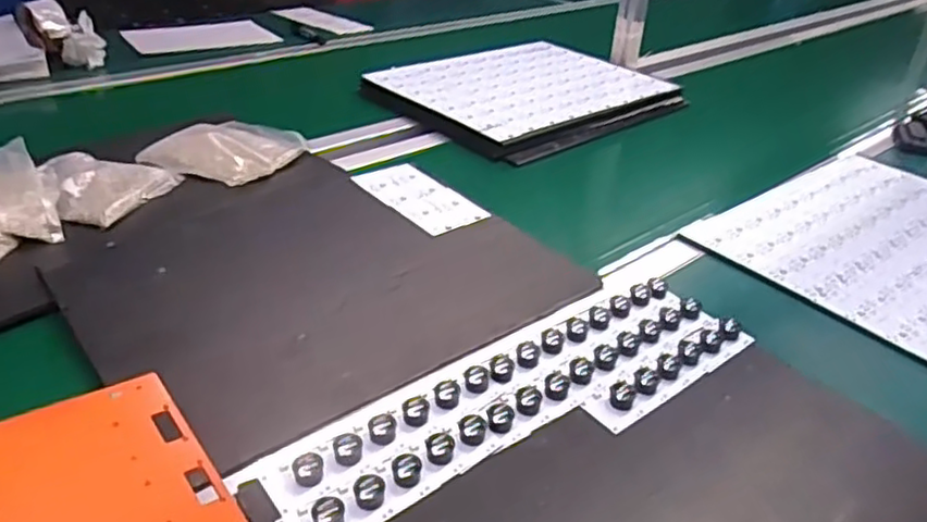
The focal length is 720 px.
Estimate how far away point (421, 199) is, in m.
0.929
